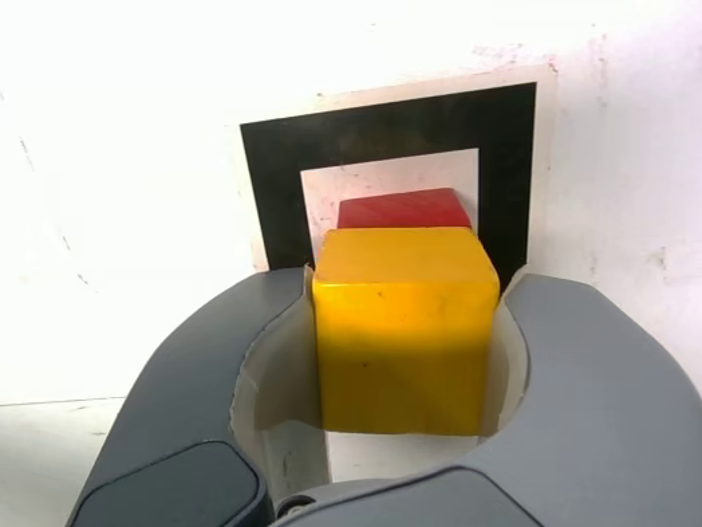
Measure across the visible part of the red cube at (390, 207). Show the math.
Physical size ≈ 4.2 cm
Endpoints: (339, 207), (462, 207)
Size in the image = 462 - 339 = 123 px
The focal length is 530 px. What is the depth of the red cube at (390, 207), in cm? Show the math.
Distance = focal length · physical size / size in the image = 530 · 4.2 / 123 = 18.1 cm
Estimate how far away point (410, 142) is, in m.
0.177
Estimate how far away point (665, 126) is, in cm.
16.9
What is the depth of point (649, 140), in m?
0.171
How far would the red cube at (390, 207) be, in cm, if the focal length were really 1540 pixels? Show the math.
Distance = focal length · physical size / size in the image = 1540 · 4.2 / 123 = 52.6 cm
